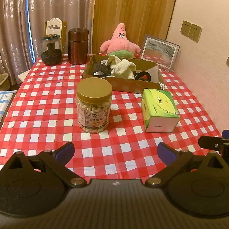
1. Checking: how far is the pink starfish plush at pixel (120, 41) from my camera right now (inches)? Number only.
25.3
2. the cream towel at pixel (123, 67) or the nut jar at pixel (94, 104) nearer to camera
nut jar
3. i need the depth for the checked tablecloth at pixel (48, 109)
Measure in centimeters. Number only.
43.1
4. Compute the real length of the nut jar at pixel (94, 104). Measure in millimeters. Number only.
162
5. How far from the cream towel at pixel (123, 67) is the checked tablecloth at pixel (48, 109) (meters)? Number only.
0.323
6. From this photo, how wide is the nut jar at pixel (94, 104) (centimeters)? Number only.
9.1
